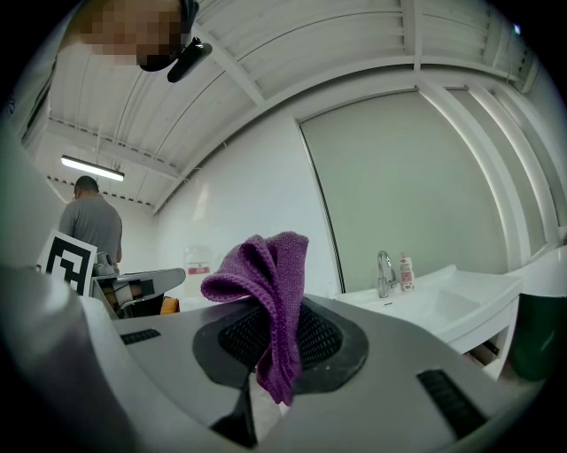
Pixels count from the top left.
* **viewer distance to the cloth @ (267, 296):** 8.2 cm
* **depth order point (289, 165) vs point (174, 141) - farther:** point (174, 141)
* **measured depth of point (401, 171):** 81.0 cm
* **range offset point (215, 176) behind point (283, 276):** 148.5 cm
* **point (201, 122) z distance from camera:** 130.3 cm
